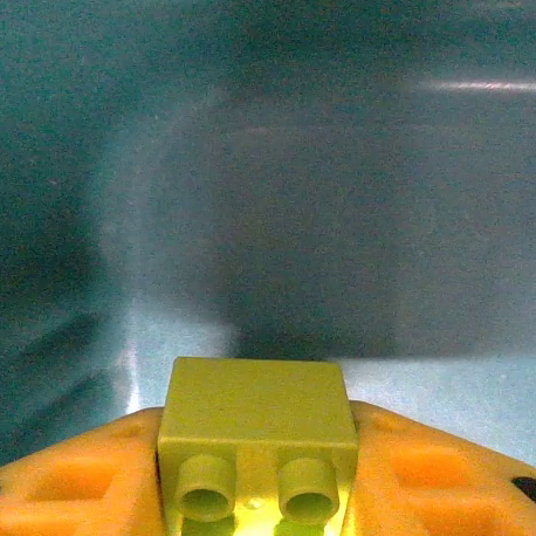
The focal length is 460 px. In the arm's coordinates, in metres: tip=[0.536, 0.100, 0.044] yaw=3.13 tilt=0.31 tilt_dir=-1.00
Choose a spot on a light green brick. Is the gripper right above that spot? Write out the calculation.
Light green brick: at (259, 413)
Where the gripper would land: (252, 428)
Offset right in the picture ≈ 0.003 m
Offset up in the picture ≈ 0.012 m
Picture right, in the arm's axes = (cos(yaw), sin(yaw)) = (cos(3.13), sin(3.13)) = (-1.000, 0.012)
Picture up, in the arm's axes = (-sin(yaw), cos(yaw)) = (-0.012, -1.000)
Move = offset right × picture right + offset up × picture up = 0.003 × (-1.000, 0.012) + 0.012 × (-0.012, -1.000) = (-0.003, -0.012) m
New position = tip + move = (0.536, 0.100) + (-0.003, -0.012) = (0.533, 0.088) m
Distance to move = √((-0.003)² + (-0.012)²) = 0.012 m
Lined up (within 0.02 m)? 0.012 < 0.02, so yes
